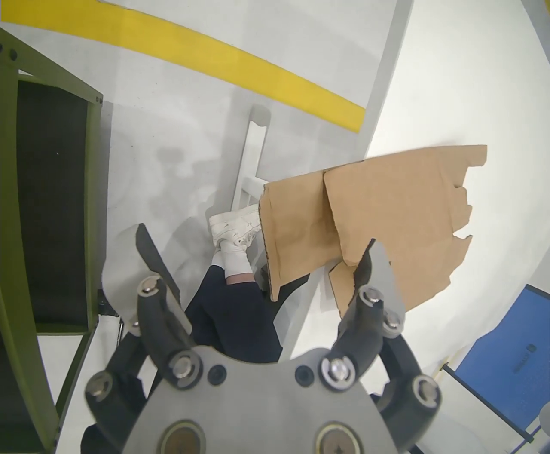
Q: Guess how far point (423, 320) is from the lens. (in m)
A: 0.311 m
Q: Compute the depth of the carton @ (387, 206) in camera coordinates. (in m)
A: 0.154 m
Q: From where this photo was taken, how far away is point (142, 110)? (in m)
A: 0.582 m
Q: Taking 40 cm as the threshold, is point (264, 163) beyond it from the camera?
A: yes
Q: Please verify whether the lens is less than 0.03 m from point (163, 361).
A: no
